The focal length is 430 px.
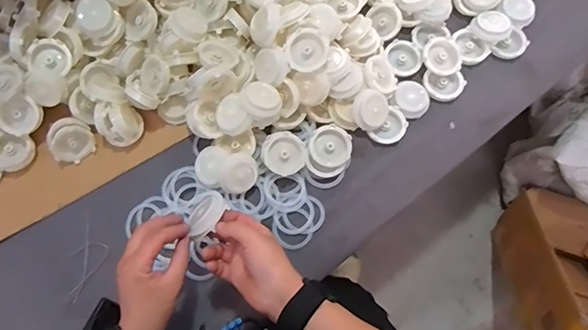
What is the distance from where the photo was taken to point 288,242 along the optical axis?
604 mm

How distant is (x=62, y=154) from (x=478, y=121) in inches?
24.42

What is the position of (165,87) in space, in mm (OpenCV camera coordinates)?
(-183, -111, 594)

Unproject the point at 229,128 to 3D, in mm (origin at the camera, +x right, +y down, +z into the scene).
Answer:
(-89, -51, 587)

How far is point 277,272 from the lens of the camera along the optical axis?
0.41 metres

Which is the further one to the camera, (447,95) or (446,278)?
(446,278)

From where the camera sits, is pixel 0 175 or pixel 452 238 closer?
pixel 0 175

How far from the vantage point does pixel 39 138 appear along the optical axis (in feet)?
1.99

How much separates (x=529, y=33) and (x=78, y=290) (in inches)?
31.27

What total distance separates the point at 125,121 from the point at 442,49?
0.49 metres

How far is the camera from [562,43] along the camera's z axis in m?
0.71

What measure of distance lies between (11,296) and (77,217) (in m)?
0.13

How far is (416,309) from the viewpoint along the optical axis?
4.375ft

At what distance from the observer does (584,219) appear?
4.304 feet

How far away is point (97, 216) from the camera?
60.6cm

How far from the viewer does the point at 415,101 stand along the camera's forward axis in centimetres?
66.1

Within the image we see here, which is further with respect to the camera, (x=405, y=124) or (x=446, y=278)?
(x=446, y=278)

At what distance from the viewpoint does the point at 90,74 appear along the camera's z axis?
60.0 cm

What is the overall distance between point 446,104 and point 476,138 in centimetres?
6.7

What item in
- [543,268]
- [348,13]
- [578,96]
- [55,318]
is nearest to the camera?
[55,318]

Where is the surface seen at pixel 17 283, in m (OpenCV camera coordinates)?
(-0.382, 0.163, 0.571)

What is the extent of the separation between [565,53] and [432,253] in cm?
79.6

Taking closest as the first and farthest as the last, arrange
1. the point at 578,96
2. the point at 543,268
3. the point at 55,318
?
the point at 55,318, the point at 543,268, the point at 578,96
